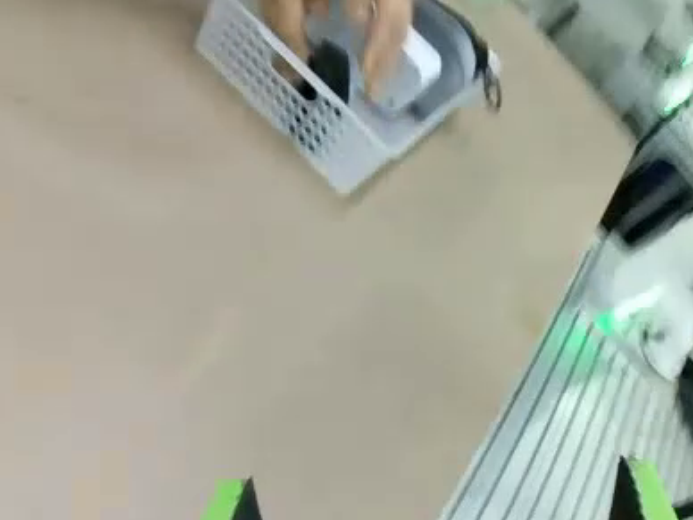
Question: What distance separates the spot at (597, 360) from the camera? Answer in a sentence.
Answer: The distance between the lens and the spot at (597, 360) is 89.2 centimeters.

Question: Please tell me the depth of the spot at (177, 385) as seen from the camera. Answer in a sentence.
Answer: From where the picture was taken, the spot at (177, 385) is about 38.5 centimeters away.

Question: the depth at the spot at (172, 118)? Answer in a sentence.
Answer: Measured from the camera, the spot at (172, 118) is 50.2 centimeters away.

